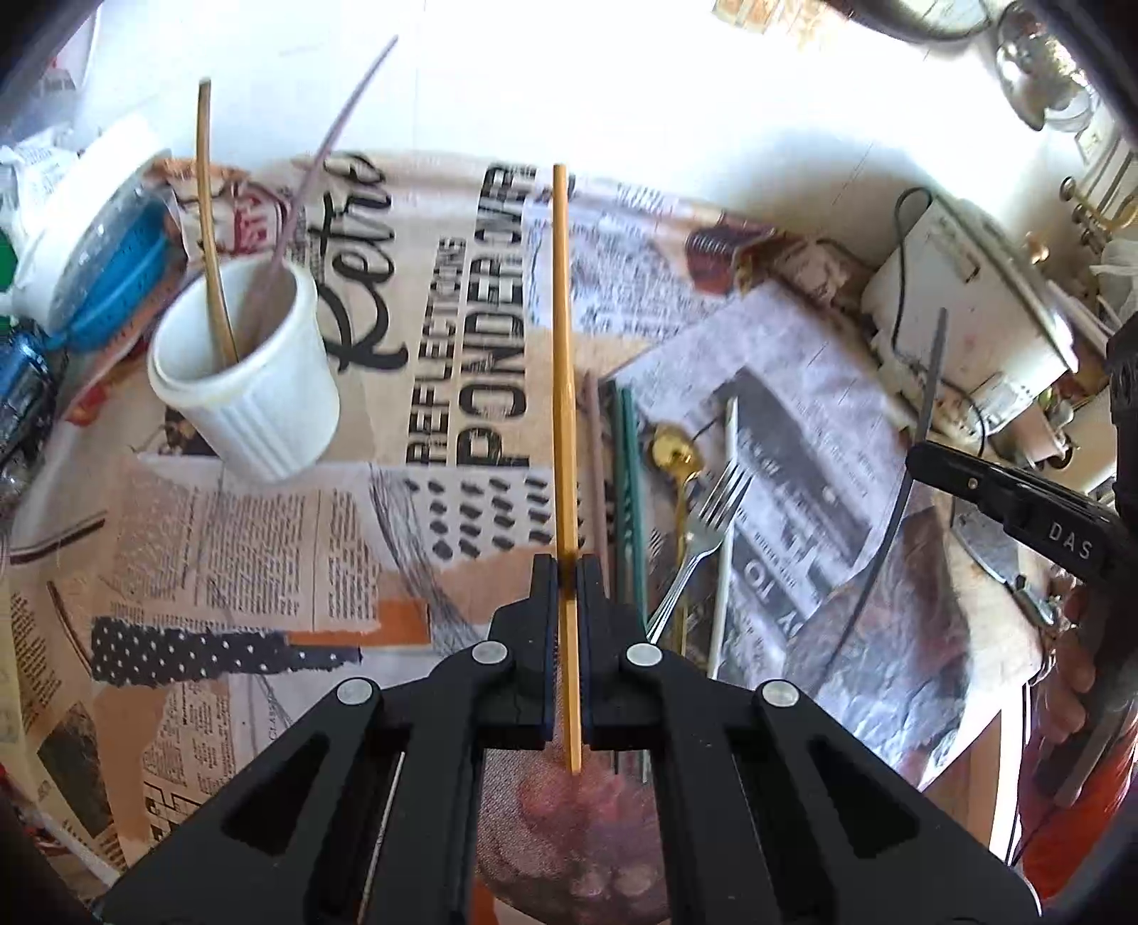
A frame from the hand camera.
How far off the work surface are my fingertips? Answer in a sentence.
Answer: I'd estimate 92 millimeters.
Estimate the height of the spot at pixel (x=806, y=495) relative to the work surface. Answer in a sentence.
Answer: It's 0 millimeters up.
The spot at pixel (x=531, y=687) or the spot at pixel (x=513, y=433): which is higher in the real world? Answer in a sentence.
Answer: It's the spot at pixel (x=531, y=687).
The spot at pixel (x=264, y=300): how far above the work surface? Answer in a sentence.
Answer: Its height is 79 millimeters.
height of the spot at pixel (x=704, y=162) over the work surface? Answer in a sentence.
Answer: Its height is 89 millimeters.
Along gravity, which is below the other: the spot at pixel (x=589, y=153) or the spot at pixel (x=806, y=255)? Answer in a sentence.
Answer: The spot at pixel (x=806, y=255) is lower.
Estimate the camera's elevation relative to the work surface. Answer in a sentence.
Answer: It's 221 millimeters up.
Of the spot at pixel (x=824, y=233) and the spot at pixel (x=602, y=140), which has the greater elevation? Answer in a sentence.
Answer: The spot at pixel (x=602, y=140) is higher.
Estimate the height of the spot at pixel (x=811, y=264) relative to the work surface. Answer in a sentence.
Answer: It's 39 millimeters up.
